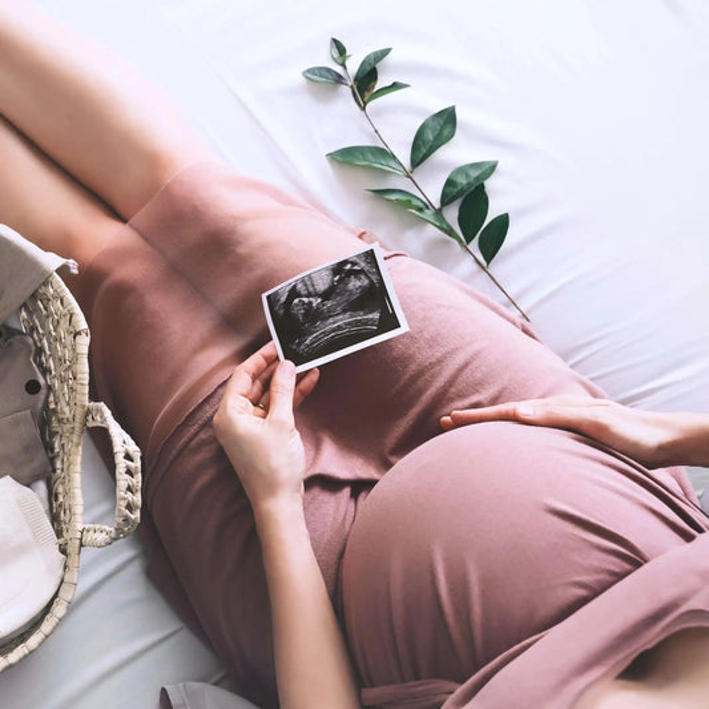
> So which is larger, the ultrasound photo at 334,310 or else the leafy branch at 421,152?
The leafy branch.
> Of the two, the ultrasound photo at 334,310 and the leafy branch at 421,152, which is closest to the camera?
the ultrasound photo
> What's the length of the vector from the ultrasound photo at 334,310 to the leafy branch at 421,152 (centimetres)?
approx 26.9 cm
